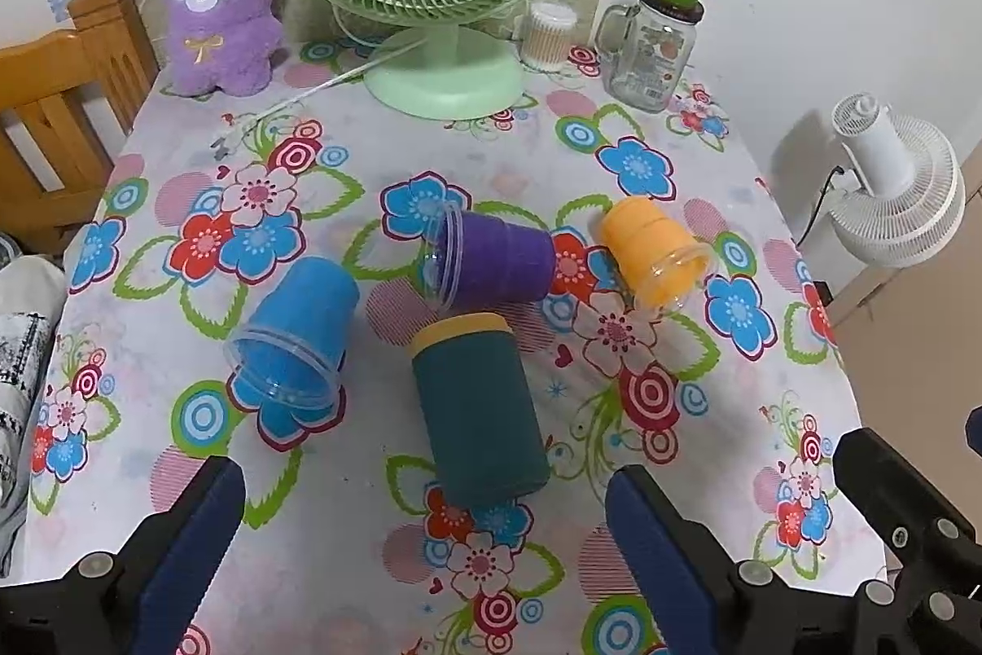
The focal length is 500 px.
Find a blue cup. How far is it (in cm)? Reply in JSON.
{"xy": [300, 331], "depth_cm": 28.6}
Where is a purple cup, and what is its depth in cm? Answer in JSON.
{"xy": [493, 254], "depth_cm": 32.2}
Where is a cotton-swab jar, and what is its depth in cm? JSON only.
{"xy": [549, 33], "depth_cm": 47.7}
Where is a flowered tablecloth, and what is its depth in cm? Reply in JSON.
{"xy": [335, 636], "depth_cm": 26.2}
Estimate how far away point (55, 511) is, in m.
0.282
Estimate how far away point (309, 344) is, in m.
0.284
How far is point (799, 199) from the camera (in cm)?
83.4
